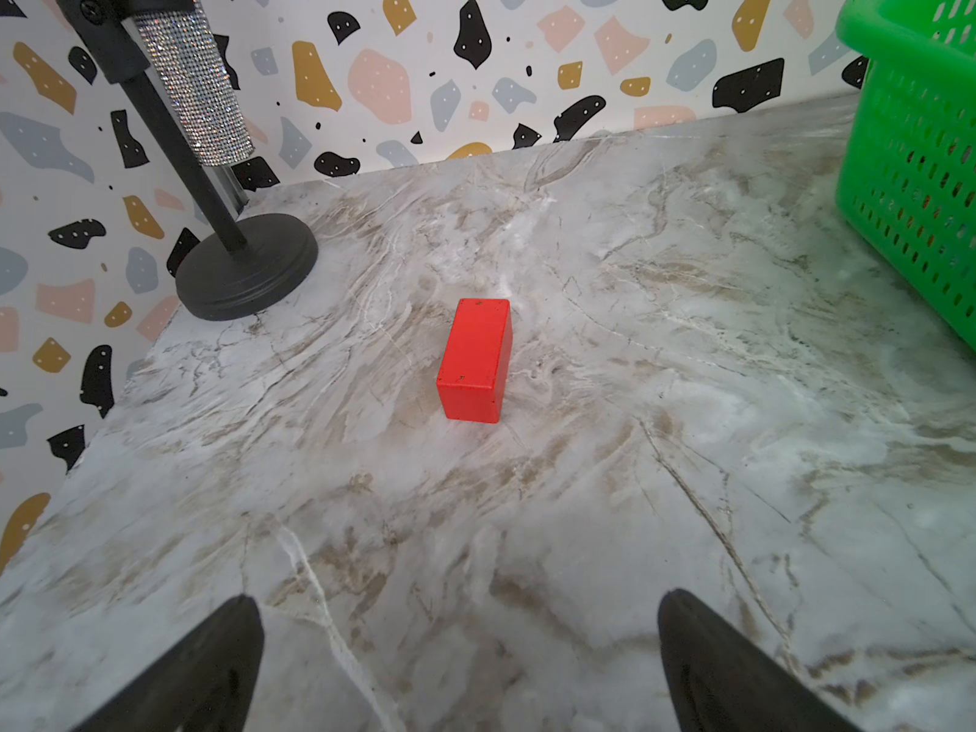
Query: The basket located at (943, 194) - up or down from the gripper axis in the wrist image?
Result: up
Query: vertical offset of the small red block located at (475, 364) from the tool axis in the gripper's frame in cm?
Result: 0.5 up
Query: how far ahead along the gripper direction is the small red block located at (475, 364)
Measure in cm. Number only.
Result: 11.7
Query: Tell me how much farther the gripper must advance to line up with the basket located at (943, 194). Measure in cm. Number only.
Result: 13.2
